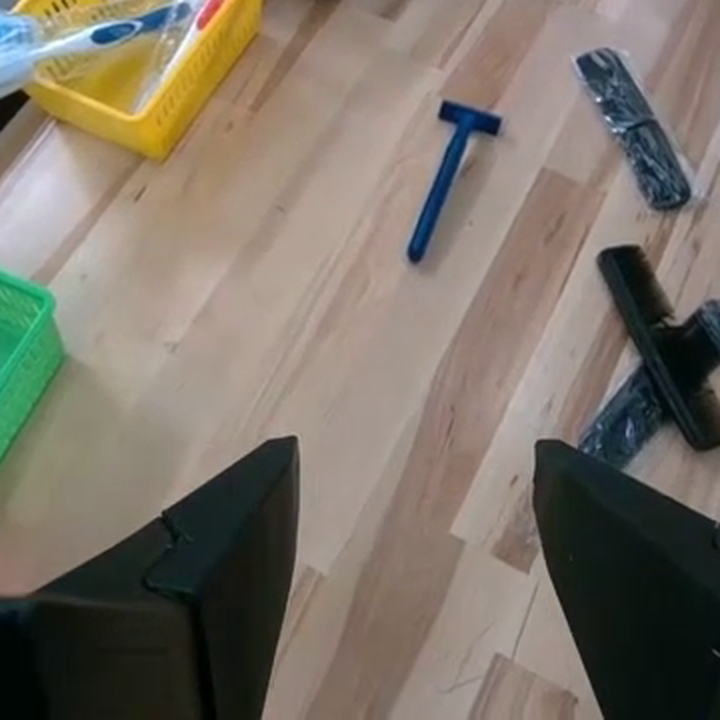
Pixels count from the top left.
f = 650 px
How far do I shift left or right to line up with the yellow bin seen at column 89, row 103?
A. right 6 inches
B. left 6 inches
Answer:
B. left 6 inches
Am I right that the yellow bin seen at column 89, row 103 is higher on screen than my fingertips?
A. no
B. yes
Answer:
B. yes
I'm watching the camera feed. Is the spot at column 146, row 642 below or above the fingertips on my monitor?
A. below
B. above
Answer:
A. below
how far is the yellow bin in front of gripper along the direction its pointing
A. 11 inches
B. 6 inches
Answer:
A. 11 inches
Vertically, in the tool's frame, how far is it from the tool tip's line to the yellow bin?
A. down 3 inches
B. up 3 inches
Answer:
B. up 3 inches
